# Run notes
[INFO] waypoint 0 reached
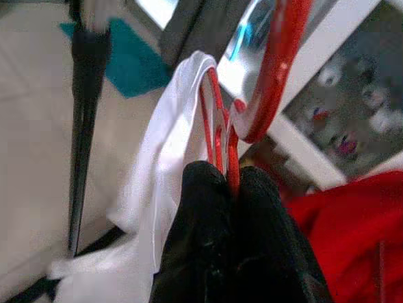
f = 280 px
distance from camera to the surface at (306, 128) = 71.3 centimeters.
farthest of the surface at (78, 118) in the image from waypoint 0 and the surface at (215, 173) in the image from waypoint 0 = The surface at (78, 118) in the image from waypoint 0.
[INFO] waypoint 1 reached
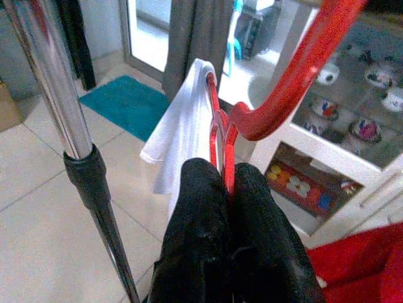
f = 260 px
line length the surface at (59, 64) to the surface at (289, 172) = 77.0 centimeters.
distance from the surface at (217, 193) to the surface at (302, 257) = 2.6 centimeters.
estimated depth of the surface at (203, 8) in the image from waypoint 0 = 95.7 centimeters.
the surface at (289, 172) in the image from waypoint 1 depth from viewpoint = 80.9 centimeters.
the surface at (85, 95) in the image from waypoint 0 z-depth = 27.0 centimeters.
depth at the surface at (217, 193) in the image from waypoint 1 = 7.2 centimeters.
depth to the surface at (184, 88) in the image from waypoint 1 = 19.8 centimeters.
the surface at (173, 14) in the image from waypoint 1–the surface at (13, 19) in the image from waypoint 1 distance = 88.8 centimeters.
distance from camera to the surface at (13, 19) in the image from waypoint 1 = 11.5 centimeters.
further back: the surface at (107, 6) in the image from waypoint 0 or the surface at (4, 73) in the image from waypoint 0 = The surface at (4, 73) in the image from waypoint 0.
